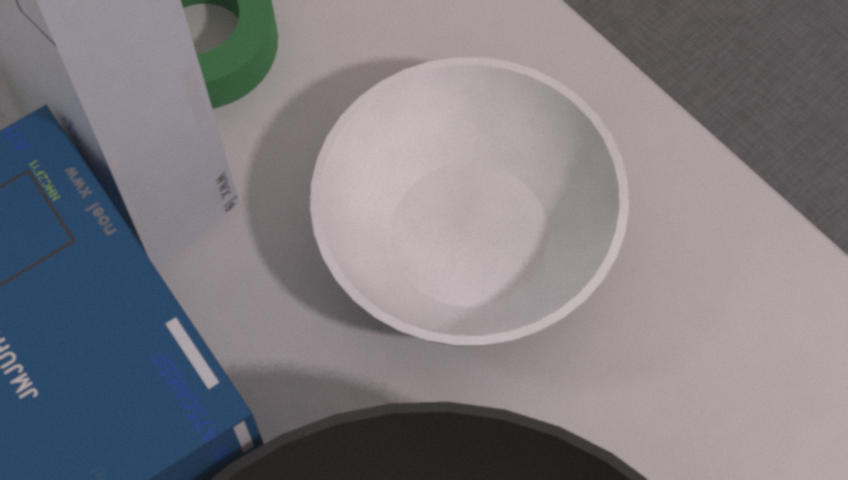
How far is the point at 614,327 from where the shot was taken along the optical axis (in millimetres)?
558

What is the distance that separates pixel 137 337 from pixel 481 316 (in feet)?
0.42

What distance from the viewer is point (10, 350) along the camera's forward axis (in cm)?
46.7

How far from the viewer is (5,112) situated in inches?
23.13

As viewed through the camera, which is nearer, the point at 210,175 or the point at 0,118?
the point at 210,175

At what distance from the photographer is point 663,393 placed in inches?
21.58

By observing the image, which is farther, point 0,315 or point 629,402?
point 629,402

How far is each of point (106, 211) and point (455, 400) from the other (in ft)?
0.44

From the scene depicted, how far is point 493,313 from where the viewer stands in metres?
0.55

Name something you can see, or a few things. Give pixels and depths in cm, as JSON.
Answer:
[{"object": "bowl", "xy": [469, 201], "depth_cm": 57.3}]

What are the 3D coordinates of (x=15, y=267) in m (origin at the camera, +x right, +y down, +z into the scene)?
(-0.115, 0.008, 0.477)

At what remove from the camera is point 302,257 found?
571mm

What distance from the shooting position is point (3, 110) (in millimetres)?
588

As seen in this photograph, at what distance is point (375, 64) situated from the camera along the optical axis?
0.60m

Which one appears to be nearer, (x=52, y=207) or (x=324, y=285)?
(x=52, y=207)

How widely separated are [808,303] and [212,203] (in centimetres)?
20.0

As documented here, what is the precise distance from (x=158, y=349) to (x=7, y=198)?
0.07 meters

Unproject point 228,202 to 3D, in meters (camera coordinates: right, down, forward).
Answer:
(-0.066, -0.013, 0.572)
